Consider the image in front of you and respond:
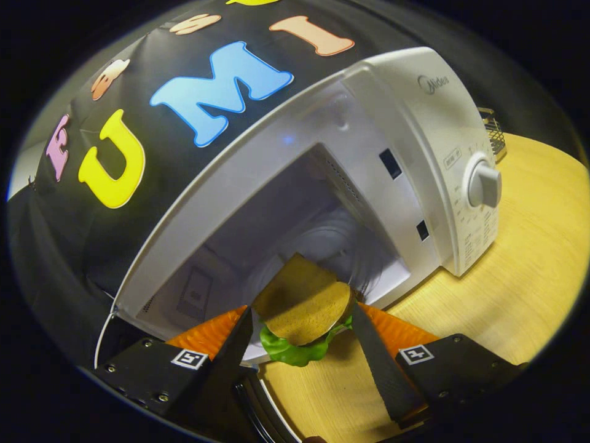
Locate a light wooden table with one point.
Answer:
(530, 258)

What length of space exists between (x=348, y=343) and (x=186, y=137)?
0.63 metres

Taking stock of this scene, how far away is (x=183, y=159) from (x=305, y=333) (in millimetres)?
559

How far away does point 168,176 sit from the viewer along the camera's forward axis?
1.609 ft

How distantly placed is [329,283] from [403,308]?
0.10 m

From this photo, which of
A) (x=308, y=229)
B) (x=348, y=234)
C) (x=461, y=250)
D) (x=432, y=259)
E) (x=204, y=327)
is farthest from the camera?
(x=308, y=229)

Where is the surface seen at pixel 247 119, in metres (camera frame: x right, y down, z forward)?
(-0.128, -0.314, 0.467)

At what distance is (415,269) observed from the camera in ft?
0.54

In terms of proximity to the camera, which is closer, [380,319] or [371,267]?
[380,319]

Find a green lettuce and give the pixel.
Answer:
(293, 351)

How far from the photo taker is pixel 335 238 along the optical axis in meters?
0.30

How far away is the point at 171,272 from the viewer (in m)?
0.12

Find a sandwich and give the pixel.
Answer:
(302, 304)

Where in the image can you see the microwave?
[394,154]

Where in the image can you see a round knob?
(483, 184)

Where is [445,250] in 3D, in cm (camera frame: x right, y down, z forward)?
(12.9, 2.7, 13.6)

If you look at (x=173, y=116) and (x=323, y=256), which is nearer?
(x=323, y=256)

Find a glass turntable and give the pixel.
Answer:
[327, 236]

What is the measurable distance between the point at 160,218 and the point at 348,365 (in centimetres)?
63.6

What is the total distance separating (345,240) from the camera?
0.928 feet

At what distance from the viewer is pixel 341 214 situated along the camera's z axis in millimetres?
323

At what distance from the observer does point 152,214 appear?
0.52 metres

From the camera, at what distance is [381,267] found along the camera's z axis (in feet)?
0.68
